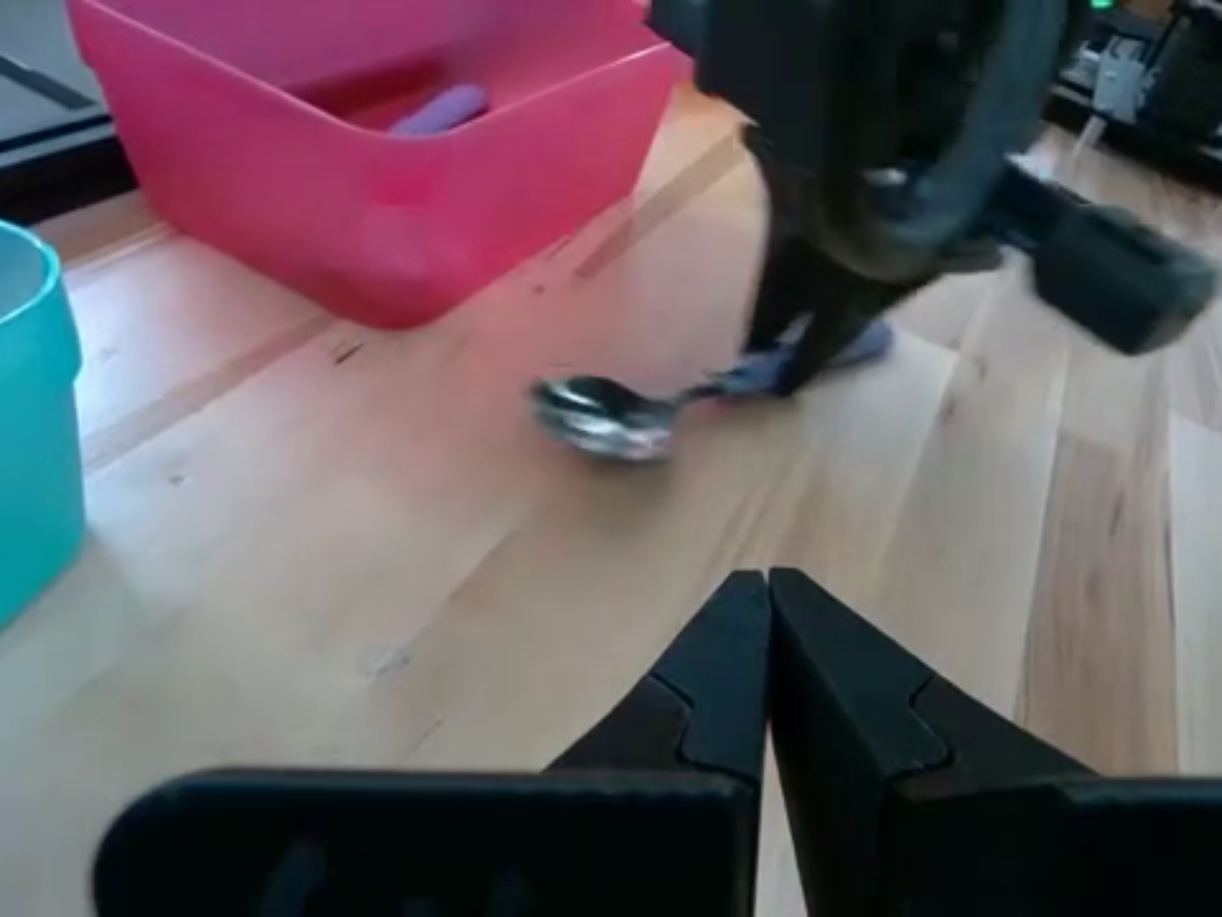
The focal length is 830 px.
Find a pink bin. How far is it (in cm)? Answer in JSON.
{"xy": [260, 87], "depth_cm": 20.9}
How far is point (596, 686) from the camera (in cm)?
18.5
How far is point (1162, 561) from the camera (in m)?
0.267
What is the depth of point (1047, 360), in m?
0.344
